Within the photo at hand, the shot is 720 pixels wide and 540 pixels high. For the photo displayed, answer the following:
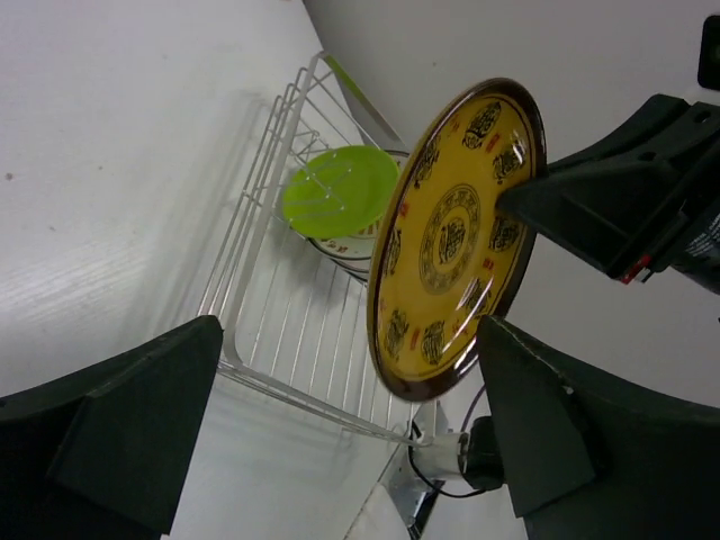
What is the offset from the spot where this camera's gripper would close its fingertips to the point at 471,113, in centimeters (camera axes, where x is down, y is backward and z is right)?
(-8.8, -3.8, 5.4)

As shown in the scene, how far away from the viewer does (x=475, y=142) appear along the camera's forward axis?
0.20 meters

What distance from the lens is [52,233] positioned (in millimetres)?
338

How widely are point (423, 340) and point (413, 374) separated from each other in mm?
17

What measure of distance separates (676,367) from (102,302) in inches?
34.52

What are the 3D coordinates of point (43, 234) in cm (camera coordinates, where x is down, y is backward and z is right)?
(-3.3, -33.2, -24.7)

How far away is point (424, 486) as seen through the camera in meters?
0.66

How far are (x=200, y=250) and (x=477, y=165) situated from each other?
1.059ft

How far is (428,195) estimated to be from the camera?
7.48 inches

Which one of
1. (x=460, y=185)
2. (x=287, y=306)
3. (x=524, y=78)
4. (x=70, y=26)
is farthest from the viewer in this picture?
(x=524, y=78)

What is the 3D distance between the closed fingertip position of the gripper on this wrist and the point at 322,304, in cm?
42.6

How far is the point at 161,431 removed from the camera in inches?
4.10

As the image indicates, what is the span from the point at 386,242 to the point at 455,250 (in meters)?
0.06

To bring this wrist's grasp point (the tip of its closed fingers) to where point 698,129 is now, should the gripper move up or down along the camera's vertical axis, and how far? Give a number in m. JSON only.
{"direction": "up", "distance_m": 0.090}

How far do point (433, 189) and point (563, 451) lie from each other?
0.13 meters

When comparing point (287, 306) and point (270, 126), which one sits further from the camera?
point (270, 126)

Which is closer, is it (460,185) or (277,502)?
(460,185)

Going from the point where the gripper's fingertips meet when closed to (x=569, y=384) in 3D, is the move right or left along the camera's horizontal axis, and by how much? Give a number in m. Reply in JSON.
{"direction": "right", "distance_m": 0.046}

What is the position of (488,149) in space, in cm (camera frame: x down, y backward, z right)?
(-6.2, -21.1, 6.2)

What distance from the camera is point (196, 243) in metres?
0.44

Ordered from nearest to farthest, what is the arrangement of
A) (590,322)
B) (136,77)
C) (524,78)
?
1. (136,77)
2. (524,78)
3. (590,322)

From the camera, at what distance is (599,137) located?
665 millimetres

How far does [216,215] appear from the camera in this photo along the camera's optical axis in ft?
1.54

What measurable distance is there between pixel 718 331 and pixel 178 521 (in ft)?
2.69

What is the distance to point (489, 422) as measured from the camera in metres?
0.60

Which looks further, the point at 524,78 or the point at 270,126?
the point at 524,78

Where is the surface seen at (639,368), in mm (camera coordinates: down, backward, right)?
(168, -784, 508)
